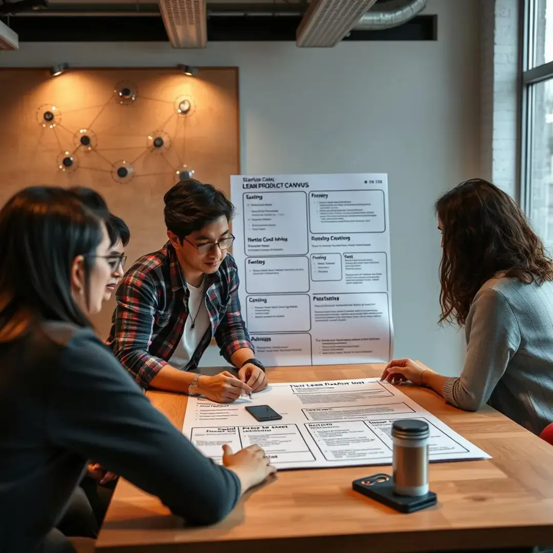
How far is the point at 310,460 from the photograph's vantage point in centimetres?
148

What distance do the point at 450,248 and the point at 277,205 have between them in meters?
0.83

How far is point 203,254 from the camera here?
7.41 feet

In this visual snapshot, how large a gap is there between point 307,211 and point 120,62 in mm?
2205

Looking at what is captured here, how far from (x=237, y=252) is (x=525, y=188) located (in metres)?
2.44

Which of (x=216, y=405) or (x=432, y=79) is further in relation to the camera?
(x=432, y=79)

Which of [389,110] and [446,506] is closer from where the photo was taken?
[446,506]

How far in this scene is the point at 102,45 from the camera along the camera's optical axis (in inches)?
166

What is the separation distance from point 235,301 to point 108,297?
26.8 inches

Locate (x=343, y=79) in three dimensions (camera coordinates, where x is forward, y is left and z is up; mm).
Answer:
(4355, -445, 1305)

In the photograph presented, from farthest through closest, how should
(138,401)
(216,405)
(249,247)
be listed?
1. (249,247)
2. (216,405)
3. (138,401)

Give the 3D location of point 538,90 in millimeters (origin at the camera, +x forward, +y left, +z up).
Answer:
(4141, -1646, 1167)

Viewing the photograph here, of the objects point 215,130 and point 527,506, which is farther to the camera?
point 215,130

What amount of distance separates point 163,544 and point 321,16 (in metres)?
2.88

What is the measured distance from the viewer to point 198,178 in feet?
14.1

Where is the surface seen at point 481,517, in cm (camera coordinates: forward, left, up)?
(119, -37, -43)

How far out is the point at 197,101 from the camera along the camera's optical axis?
167 inches

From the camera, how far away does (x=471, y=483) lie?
135cm

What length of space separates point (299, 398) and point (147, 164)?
2657 mm

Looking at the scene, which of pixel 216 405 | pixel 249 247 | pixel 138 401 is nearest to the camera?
pixel 138 401

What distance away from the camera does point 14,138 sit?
13.8ft

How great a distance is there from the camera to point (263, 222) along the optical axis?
105 inches

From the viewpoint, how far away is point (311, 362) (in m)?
2.61
